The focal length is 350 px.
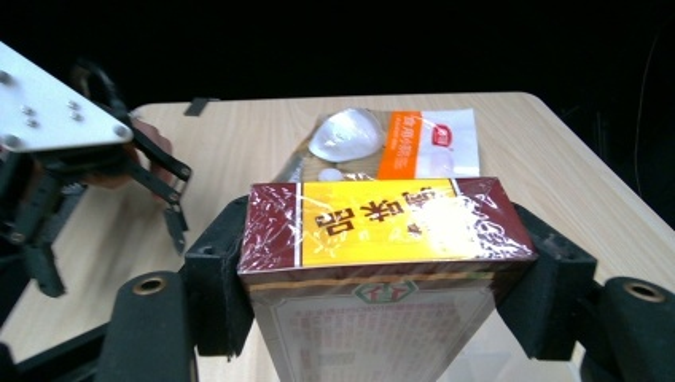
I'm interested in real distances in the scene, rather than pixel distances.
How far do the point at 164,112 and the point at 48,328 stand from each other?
0.309m

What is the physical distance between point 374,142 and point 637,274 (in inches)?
10.84

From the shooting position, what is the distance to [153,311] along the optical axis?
5.5cm

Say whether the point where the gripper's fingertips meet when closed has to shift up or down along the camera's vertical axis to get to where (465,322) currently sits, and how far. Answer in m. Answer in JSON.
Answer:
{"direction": "down", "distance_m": 0.027}

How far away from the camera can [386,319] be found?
0.082 metres

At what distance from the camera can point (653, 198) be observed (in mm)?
1063

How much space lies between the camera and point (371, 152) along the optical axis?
0.378 m

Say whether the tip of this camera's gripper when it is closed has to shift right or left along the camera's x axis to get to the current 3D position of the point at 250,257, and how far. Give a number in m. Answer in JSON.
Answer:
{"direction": "left", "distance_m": 0.025}

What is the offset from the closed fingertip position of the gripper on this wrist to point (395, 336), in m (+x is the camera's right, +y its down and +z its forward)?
(0.006, 0.032, -0.022)

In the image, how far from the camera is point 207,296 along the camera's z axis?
0.066m

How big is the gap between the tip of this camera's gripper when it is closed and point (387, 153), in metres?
0.271

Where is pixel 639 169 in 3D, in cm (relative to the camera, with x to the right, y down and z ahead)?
(96.2, -6.8, 109.4)

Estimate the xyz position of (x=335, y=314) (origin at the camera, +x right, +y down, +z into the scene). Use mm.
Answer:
(0, 28, 78)

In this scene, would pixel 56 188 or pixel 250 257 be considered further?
pixel 56 188

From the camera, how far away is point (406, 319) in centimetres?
8.3

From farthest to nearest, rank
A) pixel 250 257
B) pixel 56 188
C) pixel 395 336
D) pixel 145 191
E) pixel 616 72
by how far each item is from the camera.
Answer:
pixel 616 72 > pixel 145 191 > pixel 56 188 > pixel 395 336 > pixel 250 257

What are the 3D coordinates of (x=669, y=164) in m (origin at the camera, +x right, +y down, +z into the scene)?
(0.982, -0.077, 1.017)

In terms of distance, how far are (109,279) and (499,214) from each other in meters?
0.325

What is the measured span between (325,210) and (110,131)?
200mm

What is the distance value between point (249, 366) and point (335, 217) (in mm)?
221

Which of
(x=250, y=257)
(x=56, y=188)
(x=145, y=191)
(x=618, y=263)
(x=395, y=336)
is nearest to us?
(x=250, y=257)

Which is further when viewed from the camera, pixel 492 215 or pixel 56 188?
pixel 56 188

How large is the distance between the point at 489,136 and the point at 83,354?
486 mm

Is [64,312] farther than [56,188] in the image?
Yes

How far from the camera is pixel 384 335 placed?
0.292 feet

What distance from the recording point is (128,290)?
0.201 feet

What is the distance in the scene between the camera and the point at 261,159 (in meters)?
0.412
